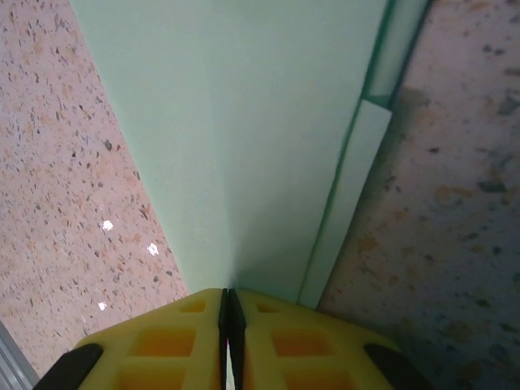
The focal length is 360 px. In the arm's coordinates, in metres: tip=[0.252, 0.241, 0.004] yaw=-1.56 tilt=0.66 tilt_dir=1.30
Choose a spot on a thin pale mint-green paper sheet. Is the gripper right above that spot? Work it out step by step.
Thin pale mint-green paper sheet: at (231, 53)
Going straight down, the gripper lands at: (234, 304)
Error right in the picture ≈ 0.001 m
Error up in the picture ≈ 0.062 m
Picture right, in the arm's axes = (cos(yaw), sin(yaw)) = (cos(-1.56), sin(-1.56)) = (0.011, -1.000)
Picture up, in the arm's axes = (-sin(yaw), cos(yaw)) = (1.000, 0.011)
Move = error right * picture right + error up * picture up = 0.001 * (0.011, -1.000) + 0.062 * (1.000, 0.011) = (0.062, 0.000) m
Target = tip + move = (0.252, 0.241) + (0.062, 0.000) = (0.314, 0.241) m
Distance to move = sqrt(0.062^2 + 0.000^2) = 0.062 m
Lined up (within 0.02 m)? 0.062 >= 0.02, so no
